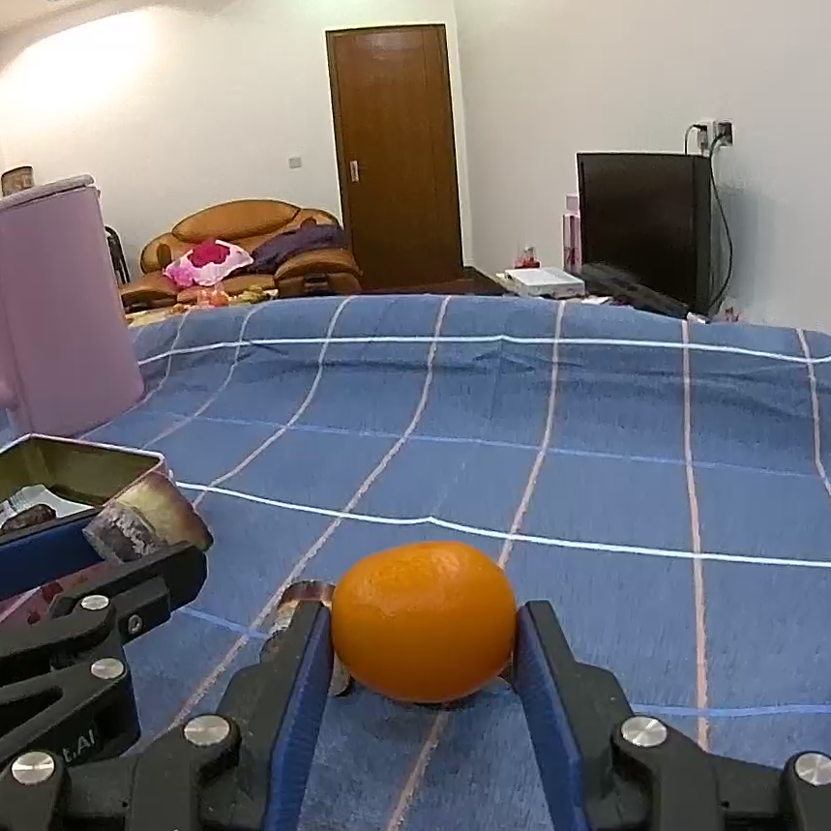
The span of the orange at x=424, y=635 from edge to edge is 0.037 m.
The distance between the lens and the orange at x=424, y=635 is 0.108 m.
